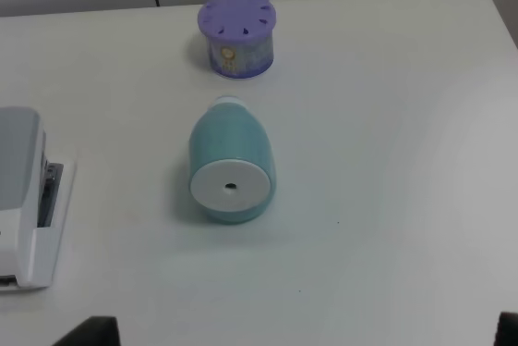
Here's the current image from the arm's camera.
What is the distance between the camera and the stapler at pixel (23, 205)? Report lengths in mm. 394 millimetres.
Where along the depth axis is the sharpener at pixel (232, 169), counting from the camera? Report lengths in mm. Roughly 392 millimetres.
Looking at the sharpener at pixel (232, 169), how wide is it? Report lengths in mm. It measures about 60 millimetres.
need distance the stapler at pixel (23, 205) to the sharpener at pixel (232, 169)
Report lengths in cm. 14.8 centimetres or so.
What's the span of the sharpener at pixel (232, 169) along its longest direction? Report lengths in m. Best guess, 0.100 metres.
